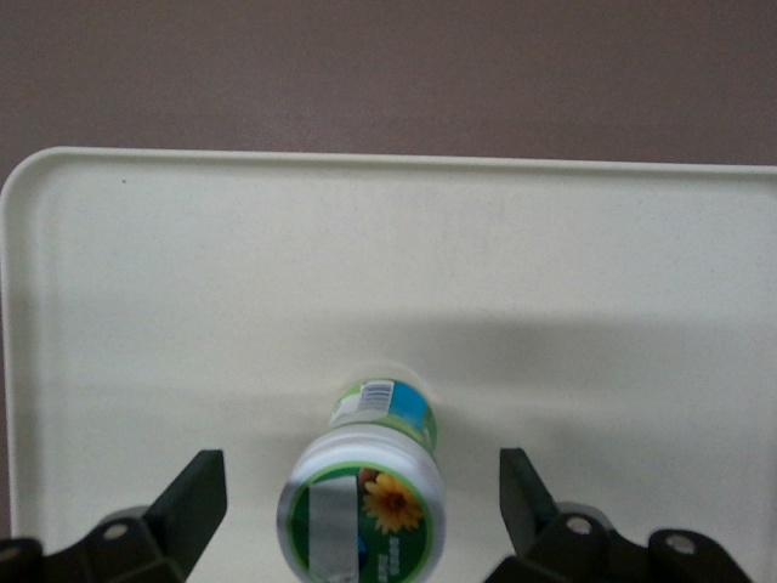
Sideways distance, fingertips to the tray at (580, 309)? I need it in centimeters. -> Right 9.7 cm.
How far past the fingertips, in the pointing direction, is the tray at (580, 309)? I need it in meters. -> Around 0.070 m.
